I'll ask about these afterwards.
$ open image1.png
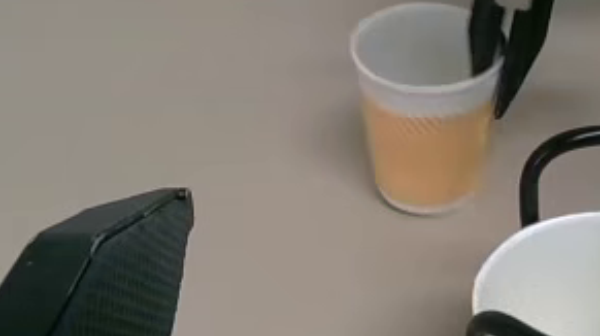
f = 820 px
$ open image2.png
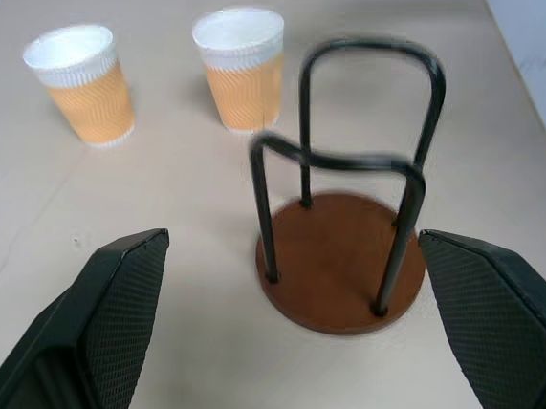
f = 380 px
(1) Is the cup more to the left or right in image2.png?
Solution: left
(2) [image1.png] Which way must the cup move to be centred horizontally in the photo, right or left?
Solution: left
